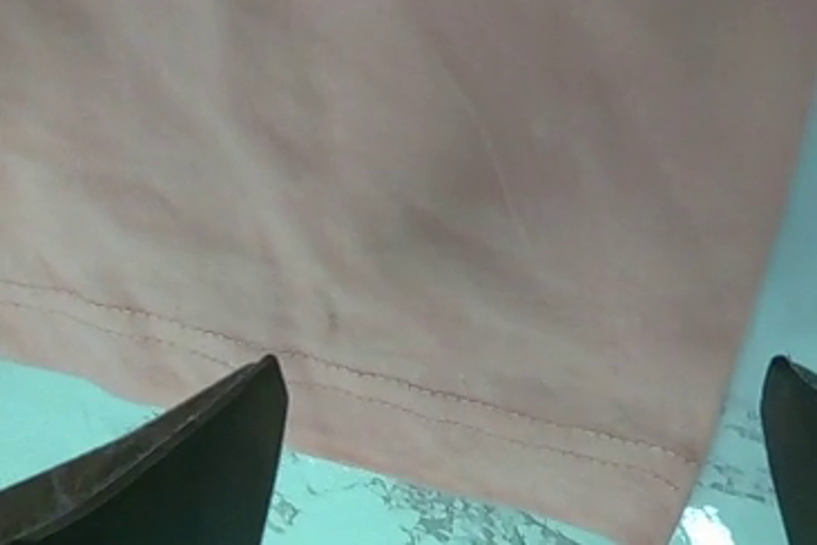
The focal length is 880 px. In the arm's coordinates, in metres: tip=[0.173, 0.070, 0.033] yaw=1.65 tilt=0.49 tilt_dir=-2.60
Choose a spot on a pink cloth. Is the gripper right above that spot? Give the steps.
Pink cloth: at (369, 52)
Where the gripper would land: (551, 315)
Offset right in the picture ~ -0.033 m
Offset up in the picture ~ 0.051 m
Picture right, in the arm's axes = (cos(yaw), sin(yaw)) = (cos(1.65), sin(1.65)) = (-0.079, 0.997)
Picture up, in the arm's axes = (-sin(yaw), cos(yaw)) = (-0.997, -0.079)
Move = offset right * picture right + offset up * picture up = -0.033 * (-0.079, 0.997) + 0.051 * (-0.997, -0.079) = (-0.048, -0.037) m
Goal = tip + move = (0.173, 0.070) + (-0.048, -0.037) = (0.125, 0.033) m
Length of the move = sqrt((-0.048)**2 + (-0.037)**2) = 0.061 m
Lined up (within 0.02 m)? 0.061 >= 0.02, so no
